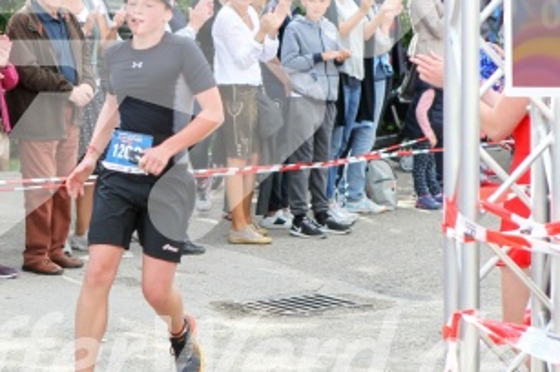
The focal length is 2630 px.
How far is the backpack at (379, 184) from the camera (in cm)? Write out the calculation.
Edge pixels: (384, 159), (384, 206)
Real span ≈ 37.0 cm
Apparent span = 206 - 159 = 47 px
Distance from the camera = focal length × real span / apparent span = 2630 × 37.0 / 47 = 2070.4 cm
